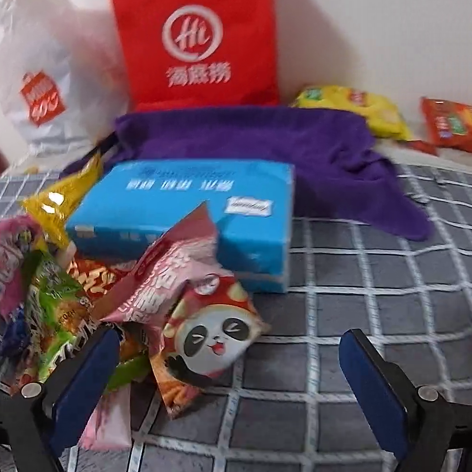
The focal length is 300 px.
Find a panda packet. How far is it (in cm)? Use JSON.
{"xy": [197, 315], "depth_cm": 13.4}
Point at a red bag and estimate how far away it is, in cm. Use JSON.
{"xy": [197, 24], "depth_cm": 31.4}
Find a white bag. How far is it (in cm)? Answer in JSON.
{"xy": [56, 56], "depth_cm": 32.0}
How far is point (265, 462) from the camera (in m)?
0.115
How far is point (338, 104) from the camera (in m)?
0.375
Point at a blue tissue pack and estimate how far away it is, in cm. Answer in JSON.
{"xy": [133, 205], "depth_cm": 18.9}
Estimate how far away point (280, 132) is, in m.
0.375
